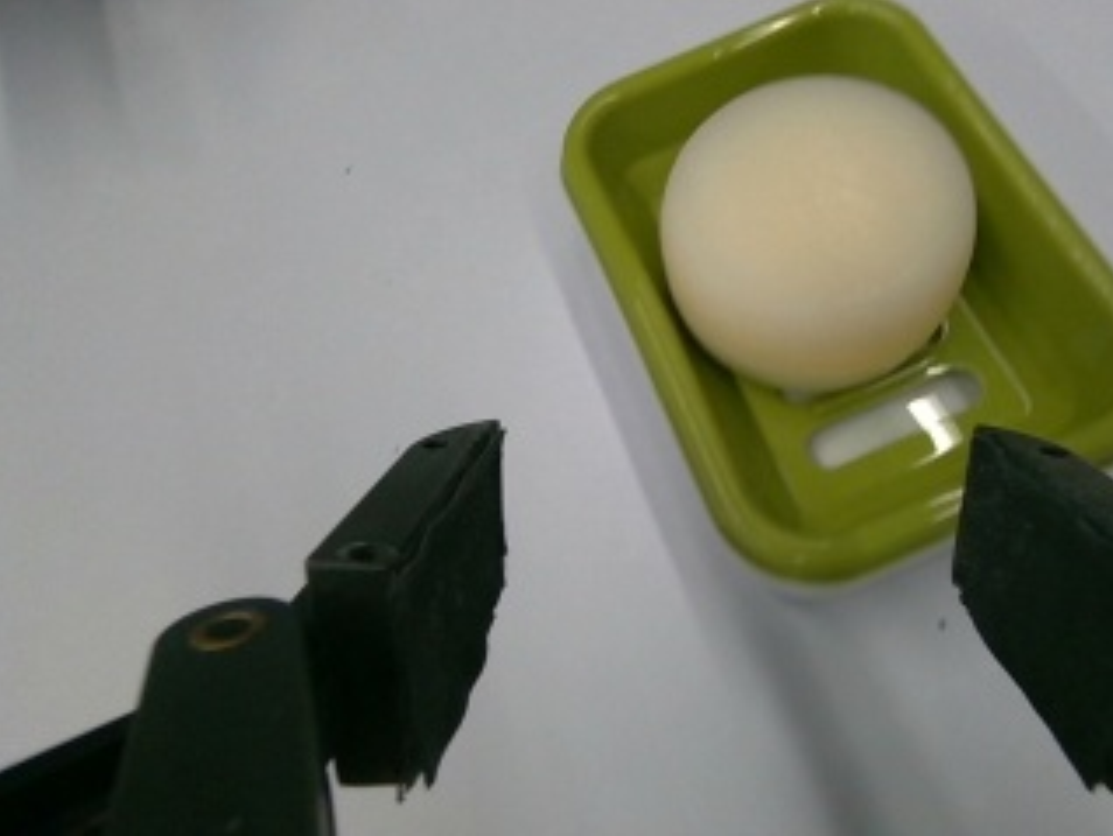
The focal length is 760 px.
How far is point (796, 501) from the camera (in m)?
0.168
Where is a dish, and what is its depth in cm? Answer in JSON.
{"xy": [600, 155], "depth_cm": 18.7}
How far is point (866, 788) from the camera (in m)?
0.156
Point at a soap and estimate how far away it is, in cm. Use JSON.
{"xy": [817, 222], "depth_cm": 14.9}
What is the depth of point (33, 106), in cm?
26.9
